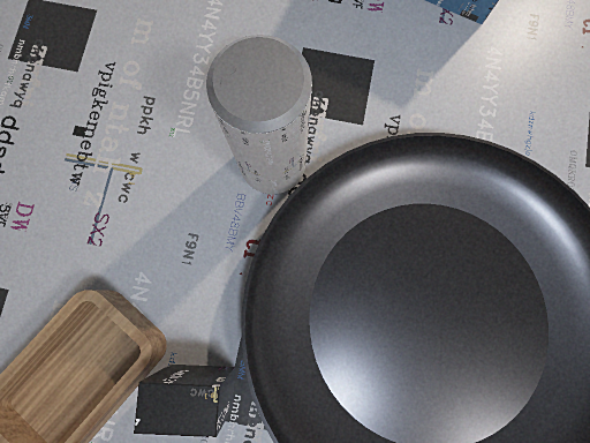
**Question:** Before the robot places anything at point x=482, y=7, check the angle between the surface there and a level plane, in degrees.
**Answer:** 90°

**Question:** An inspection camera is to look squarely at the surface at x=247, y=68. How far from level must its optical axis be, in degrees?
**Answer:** 90°

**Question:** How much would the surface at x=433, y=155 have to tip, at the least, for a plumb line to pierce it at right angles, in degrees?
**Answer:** 33°

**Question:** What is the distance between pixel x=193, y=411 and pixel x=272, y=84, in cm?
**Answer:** 18.8 cm

